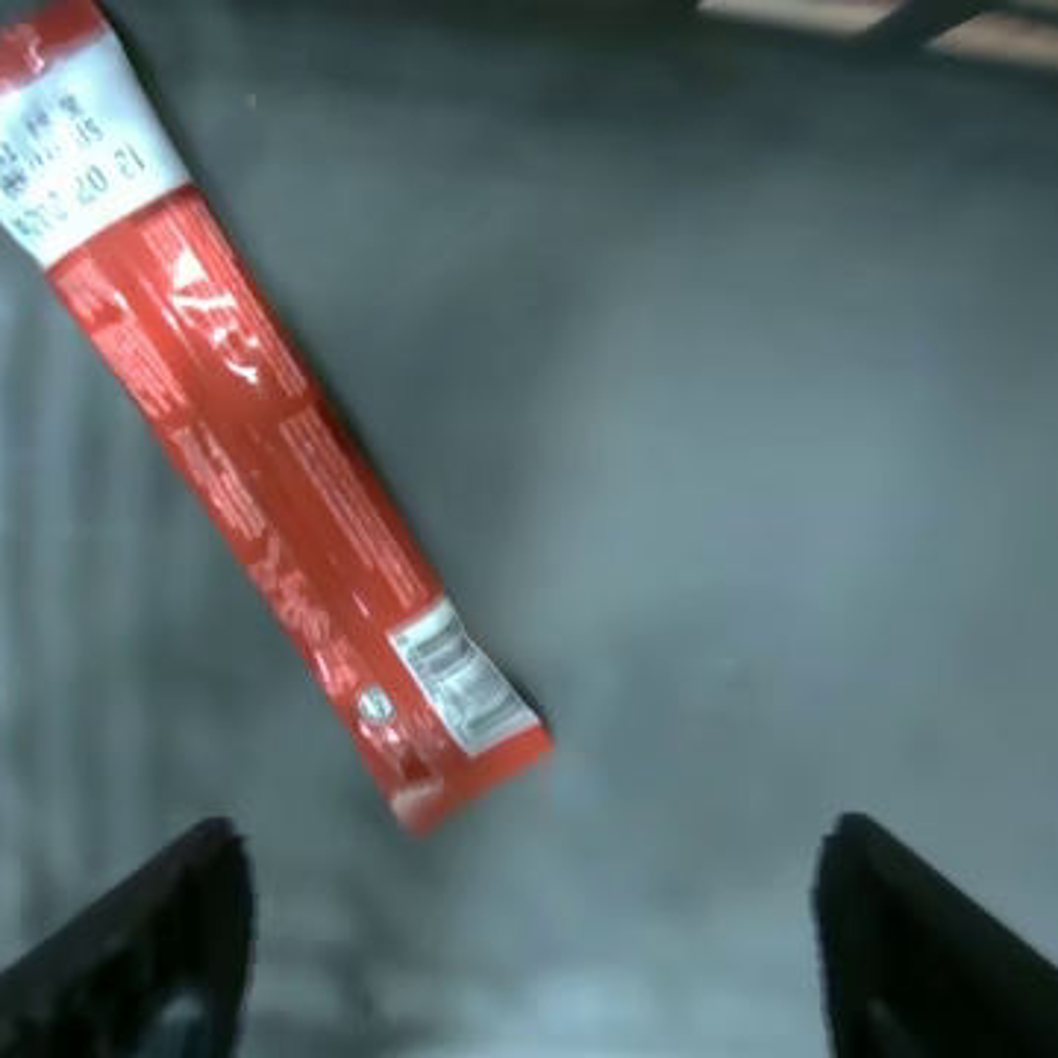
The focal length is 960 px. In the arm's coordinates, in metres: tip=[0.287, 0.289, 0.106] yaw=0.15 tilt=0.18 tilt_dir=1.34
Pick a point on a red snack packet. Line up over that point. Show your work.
Red snack packet: at (30, 113)
Where the gripper would land: (503, 572)
Error right in the picture: about -0.076 m
Error up in the picture: about 0.079 m
Picture right, in the arm's axes = (cos(yaw), sin(yaw)) = (cos(0.15), sin(0.15)) = (0.989, 0.149)
Picture up, in the arm's axes = (-sin(yaw), cos(yaw)) = (-0.149, 0.989)
Move = error right * picture right + error up * picture up = -0.076 * (0.989, 0.149) + 0.079 * (-0.149, 0.989) = (-0.087, 0.067) m
Target = tip + move = (0.287, 0.289) + (-0.087, 0.067) = (0.200, 0.356) m
Length of the move = sqrt((-0.087)^2 + 0.067^2) = 0.110 m
Already lined up (within 0.02 m)? 0.110 >= 0.02, so no
